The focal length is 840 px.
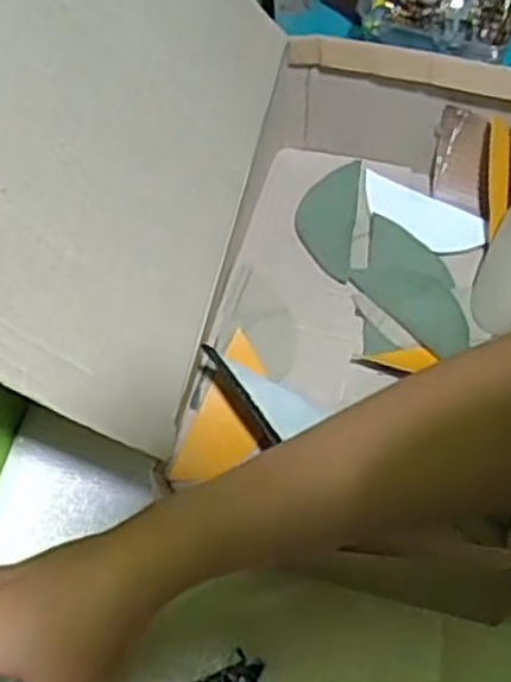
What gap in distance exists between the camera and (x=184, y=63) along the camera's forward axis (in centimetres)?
48.3

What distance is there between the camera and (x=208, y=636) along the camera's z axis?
1.554 feet

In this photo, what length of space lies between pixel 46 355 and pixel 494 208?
357 mm

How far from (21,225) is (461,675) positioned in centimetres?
32.8

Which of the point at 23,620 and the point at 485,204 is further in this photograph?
the point at 485,204

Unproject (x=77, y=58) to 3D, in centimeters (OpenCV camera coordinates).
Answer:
(-9.3, -14.8, 42.8)

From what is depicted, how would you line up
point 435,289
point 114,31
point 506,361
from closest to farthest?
point 506,361, point 114,31, point 435,289

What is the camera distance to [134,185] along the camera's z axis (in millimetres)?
444

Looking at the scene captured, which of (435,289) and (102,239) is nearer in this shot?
(102,239)

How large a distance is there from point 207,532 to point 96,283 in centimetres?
13.5

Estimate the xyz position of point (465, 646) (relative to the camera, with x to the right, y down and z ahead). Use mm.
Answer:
(114, 164, 471)

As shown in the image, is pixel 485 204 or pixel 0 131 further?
pixel 485 204

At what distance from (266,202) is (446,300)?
0.506 feet

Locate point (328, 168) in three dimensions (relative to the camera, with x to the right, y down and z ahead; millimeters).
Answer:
(56, -133, 632)

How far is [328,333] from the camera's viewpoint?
0.565 meters

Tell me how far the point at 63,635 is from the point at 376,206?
368 millimetres

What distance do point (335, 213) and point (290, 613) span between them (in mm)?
274

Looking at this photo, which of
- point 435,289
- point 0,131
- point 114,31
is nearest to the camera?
point 0,131

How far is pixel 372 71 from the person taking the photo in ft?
1.848

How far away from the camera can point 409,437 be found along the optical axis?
0.347 metres

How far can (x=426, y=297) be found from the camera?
558mm

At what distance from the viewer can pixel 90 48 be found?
0.436 meters

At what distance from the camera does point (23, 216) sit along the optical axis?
38.7cm
